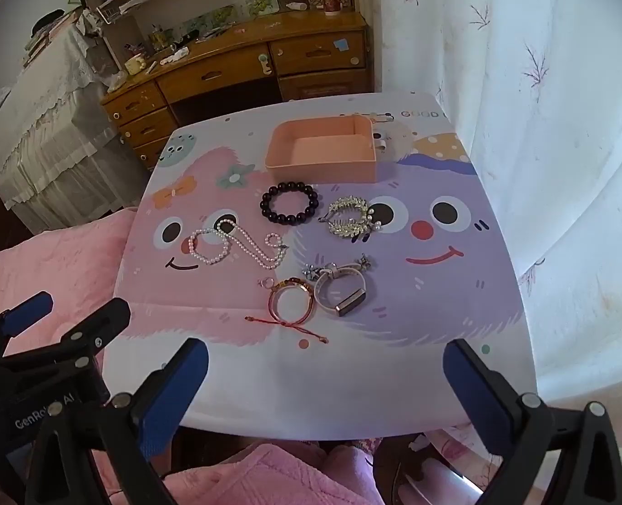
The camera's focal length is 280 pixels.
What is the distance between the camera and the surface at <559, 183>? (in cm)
I'd estimate 20.1 cm.
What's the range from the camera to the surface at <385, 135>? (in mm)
Around 488 mm.
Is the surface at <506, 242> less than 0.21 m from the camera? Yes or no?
No
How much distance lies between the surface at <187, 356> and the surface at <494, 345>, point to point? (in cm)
roughly 34.8 cm
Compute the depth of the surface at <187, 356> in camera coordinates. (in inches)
Maybe 3.7 in.
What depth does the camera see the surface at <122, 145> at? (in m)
I'd estimate 1.162 m.
